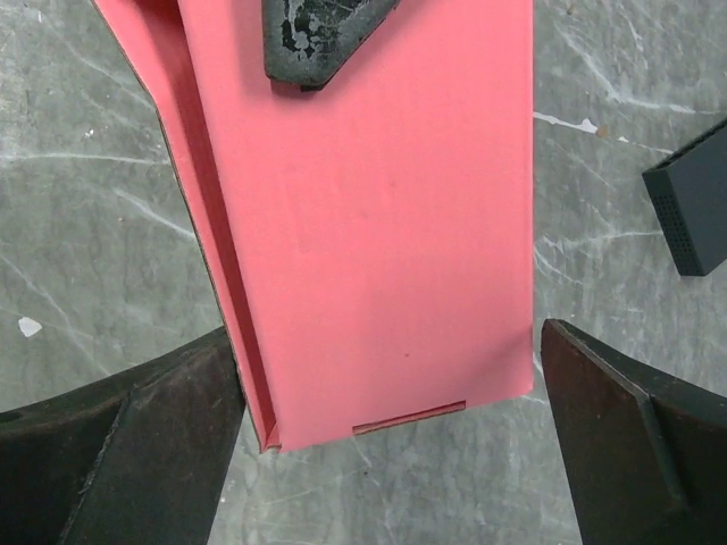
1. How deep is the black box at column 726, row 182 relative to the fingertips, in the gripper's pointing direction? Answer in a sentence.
The gripper's remaining advance to be level with the black box at column 726, row 182 is 9.7 in.
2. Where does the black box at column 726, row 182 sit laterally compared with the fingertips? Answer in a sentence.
In the left-right direction, the black box at column 726, row 182 is displaced from the claw by 10.5 in right.
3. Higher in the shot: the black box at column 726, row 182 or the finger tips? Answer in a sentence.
The black box at column 726, row 182 is higher in the shot.
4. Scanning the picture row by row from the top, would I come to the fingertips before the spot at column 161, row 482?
Yes.
